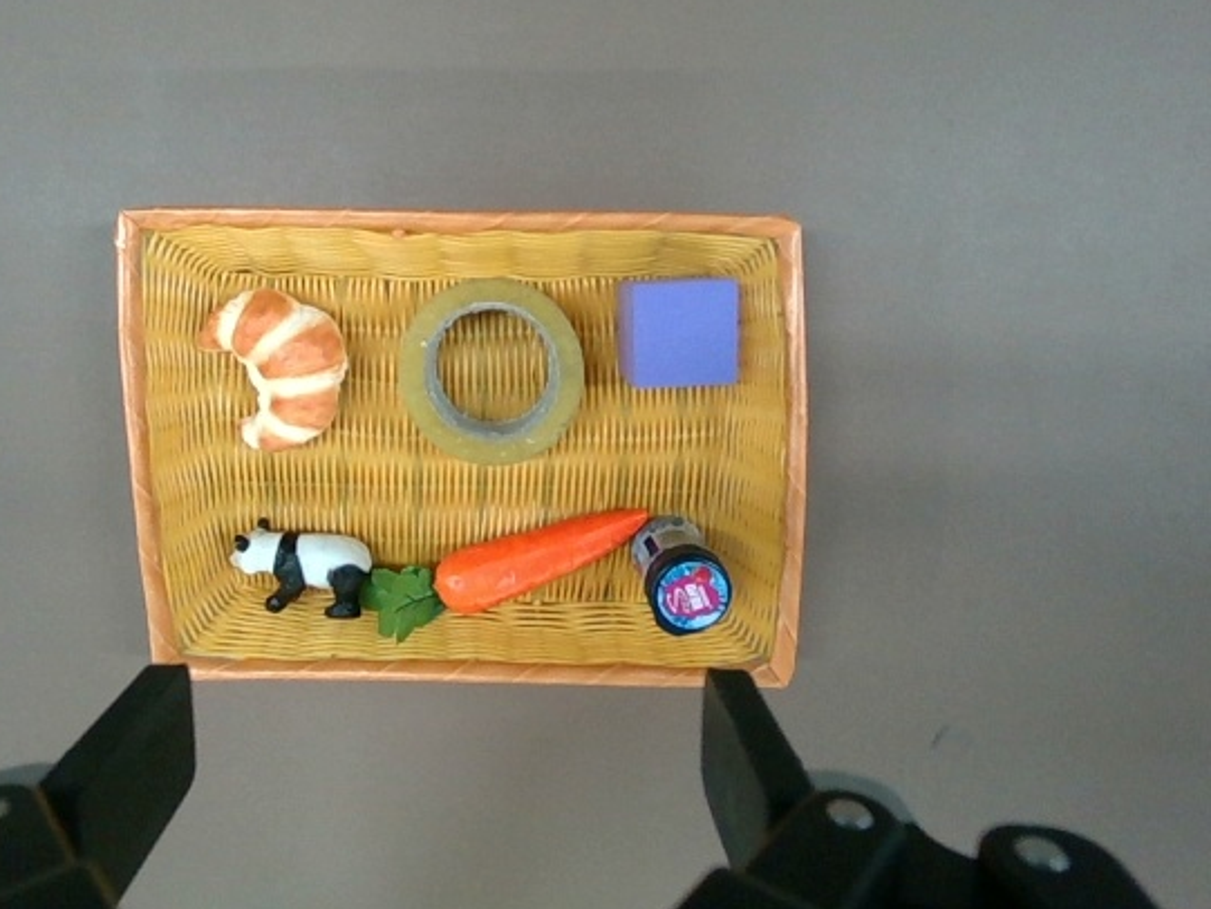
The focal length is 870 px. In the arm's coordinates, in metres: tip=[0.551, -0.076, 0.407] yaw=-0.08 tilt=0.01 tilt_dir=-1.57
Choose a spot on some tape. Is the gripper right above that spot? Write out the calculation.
Tape: at (477, 439)
Going straight down, the gripper lands at: (485, 438)
Offset right in the image ≈ -0.004 m
Offset up in the image ≈ 0.000 m
Image right, in the arm's axes = (cos(yaw), sin(yaw)) = (cos(-0.08), sin(-0.08)) = (0.997, -0.080)
Image up, in the arm's axes = (-sin(yaw), cos(yaw)) = (0.080, 0.997)
Move = offset right * image right + offset up * image up = -0.004 * (0.997, -0.080) + 0.000 * (0.080, 0.997) = (-0.004, 0.000) m
Target = tip + move = (0.551, -0.076) + (-0.004, 0.000) = (0.547, -0.076) m
Length of the move = sqrt((-0.004)^2 + 0.000^2) = 0.004 m
Lined up (within 0.02 m)? 0.004 < 0.02, so yes
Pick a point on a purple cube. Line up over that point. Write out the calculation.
Purple cube: at (677, 321)
Going straight down, the gripper lands at: (485, 438)
Offset right in the image ≈ 0.113 m
Offset up in the image ≈ 0.068 m
Image right, in the arm's axes = (cos(yaw), sin(yaw)) = (cos(-0.08), sin(-0.08)) = (0.997, -0.080)
Image up, in the arm's axes = (-sin(yaw), cos(yaw)) = (0.080, 0.997)
Move = offset right * image right + offset up * image up = 0.113 * (0.997, -0.080) + 0.068 * (0.080, 0.997) = (0.118, 0.059) m
Target = tip + move = (0.551, -0.076) + (0.118, 0.059) = (0.669, -0.017) m
Length of the move = sqrt(0.118^2 + 0.059^2) = 0.132 m
Lined up already (within 0.02 m)? 0.132 >= 0.02, so no
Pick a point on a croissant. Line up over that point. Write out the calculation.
Croissant: at (283, 339)
Going straight down, the gripper lands at: (485, 438)
Offset right in the image ≈ -0.117 m
Offset up in the image ≈ 0.064 m
Image right, in the arm's axes = (cos(yaw), sin(yaw)) = (cos(-0.08), sin(-0.08)) = (0.997, -0.080)
Image up, in the arm's axes = (-sin(yaw), cos(yaw)) = (0.080, 0.997)
Move = offset right * image right + offset up * image up = -0.117 * (0.997, -0.080) + 0.064 * (0.080, 0.997) = (-0.112, 0.073) m
Target = tip + move = (0.551, -0.076) + (-0.112, 0.073) = (0.439, -0.003) m
Length of the move = sqrt((-0.112)^2 + 0.073^2) = 0.134 m
Lined up already (within 0.02 m)? 0.134 >= 0.02, so no
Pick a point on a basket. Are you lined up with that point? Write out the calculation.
Basket: at (710, 455)
Going straight down, the gripper lands at: (485, 438)
Offset right in the image ≈ 0.146 m
Offset up in the image ≈ -0.020 m
Image right, in the arm's axes = (cos(yaw), sin(yaw)) = (cos(-0.08), sin(-0.08)) = (0.997, -0.080)
Image up, in the arm's axes = (-sin(yaw), cos(yaw)) = (0.080, 0.997)
Move = offset right * image right + offset up * image up = 0.146 * (0.997, -0.080) + (-0.020) * (0.080, 0.997) = (0.144, -0.032) m
Target = tip + move = (0.551, -0.076) + (0.144, -0.032) = (0.695, -0.108) m
Length of the move = sqrt(0.144^2 + (-0.032)^2) = 0.148 m
Lined up (within 0.02 m)? 0.148 >= 0.02, so no
